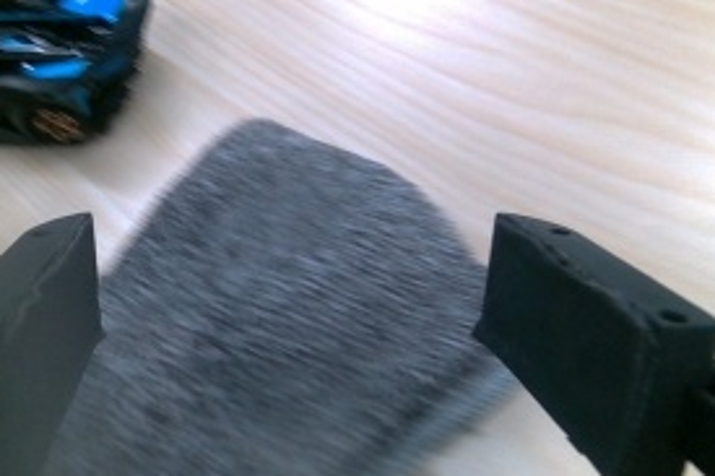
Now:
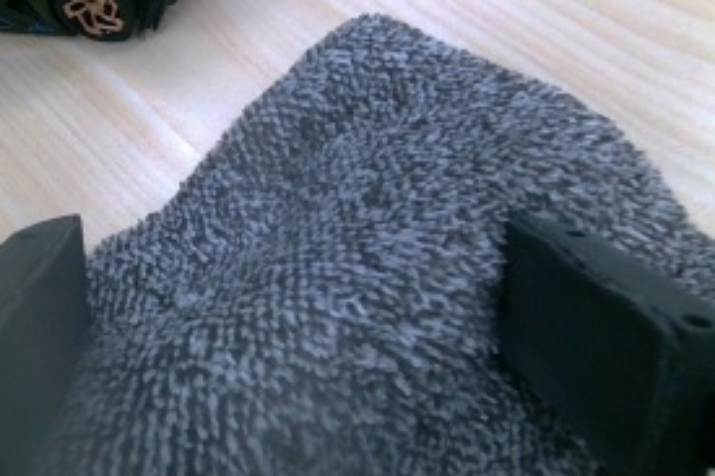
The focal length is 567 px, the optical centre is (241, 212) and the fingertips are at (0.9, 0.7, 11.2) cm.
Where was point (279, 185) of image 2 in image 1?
[185, 248]
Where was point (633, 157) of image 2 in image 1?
[428, 210]
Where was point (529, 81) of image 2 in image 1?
[356, 162]
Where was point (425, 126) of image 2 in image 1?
[285, 199]
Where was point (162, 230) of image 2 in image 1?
[106, 285]
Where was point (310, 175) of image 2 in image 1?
[209, 240]
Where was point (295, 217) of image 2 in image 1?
[192, 270]
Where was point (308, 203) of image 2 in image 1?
[207, 261]
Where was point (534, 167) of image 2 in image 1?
[350, 223]
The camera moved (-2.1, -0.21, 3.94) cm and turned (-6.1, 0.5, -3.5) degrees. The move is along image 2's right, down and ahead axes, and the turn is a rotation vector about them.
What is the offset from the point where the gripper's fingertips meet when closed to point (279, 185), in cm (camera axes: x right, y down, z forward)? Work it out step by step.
In image 1: (185, 248)
Lens distortion: small
With the camera's turn undone = (185, 248) rotated by (6.1, -0.5, 3.5) degrees = (180, 184)
Shift in x = 180 - 279 = -99 px
Pixels from centre = 180 - 241 = -61 px
Depth = (focal length · move right - pixels from centre · move ahead) / shift = (567 · (-2.1) - (-61) · 3.94) / (-99) = (-1190.7 - (-240.34)) / (-99) = -950.36 / (-99) = 9.6 cm
Right of the camera = (x - centre x) · depth / focal length = (279 - 241) · 9.6 / 567 = 0.6 cm
Down from the camera = (y - centre y) · depth / focal length = (185 - 212) · 9.6 / 567 = -0.5 cm
From the fingertips = (right, down, depth) - fingertips = (0.6, -0.5, 9.6) - (0.9, 0.7, 11.2) = (-0.3, -1.2, -1.6) cm
Between the fingers? maybe
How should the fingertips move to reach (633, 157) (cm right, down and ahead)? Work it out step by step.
In image 1: (428, 210)
Lens distortion: small
With the camera's turn undone = (428, 210) rotated by (6.1, -0.5, 3.5) degrees = (425, 161)
Shift in x = 425 - 633 = -208 px
Pixels from centre = 425 - 241 = 184 px
Depth = (focal length · move right - pixels from centre · move ahead) / shift = (567 · (-2.1) - 184 · 3.94) / (-208) = (-1190.7 - 724.96) / (-208) = -1915.66 / (-208) = 9.2 cm
Right of the camera = (x - centre x) · depth / focal length = (633 - 241) · 9.2 / 567 = 6.4 cm
Down from the camera = (y - centre y) · depth / focal length = (157 - 212) · 9.2 / 567 = -0.9 cm
From the fingertips = (right, down, depth) - fingertips = (6.4, -0.9, 9.2) - (0.9, 0.7, 11.2) = (5.5, -1.6, -2.0) cm
Between the fingers? no
